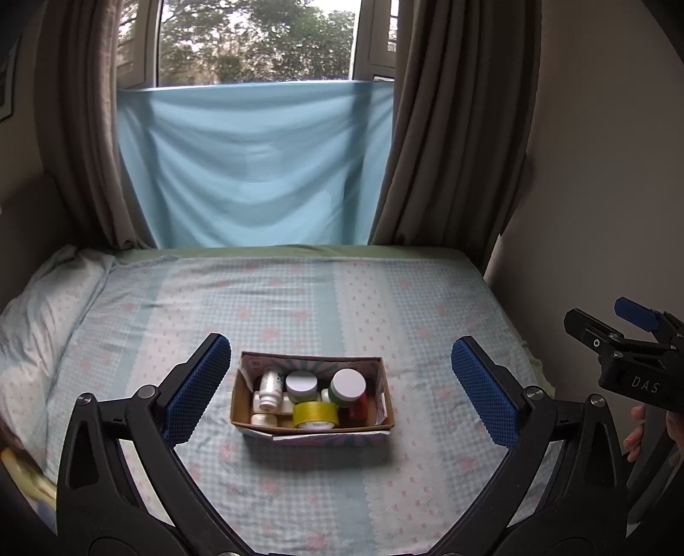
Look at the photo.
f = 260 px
Input: Based on this photo, what's the distance between the point at [461, 313] and the point at [246, 259]? Give it in mm.
Output: It comes to 756mm.
Input: Based on this photo, what's the distance between the point at [188, 236] and the point at [359, 209]? Give it in mm.
Output: It comes to 840mm.
Input: Based on this photo, what's the distance between the point at [429, 49] and the point at [493, 289]? Give it in mm.
Output: It comes to 1035mm.
Input: Between the point at [461, 313] and the point at [188, 236], which is nearer the lens?
Output: the point at [461, 313]
Input: What distance is the point at [317, 341] from the camera at? Give it in mm.
Output: Estimated at 680mm.
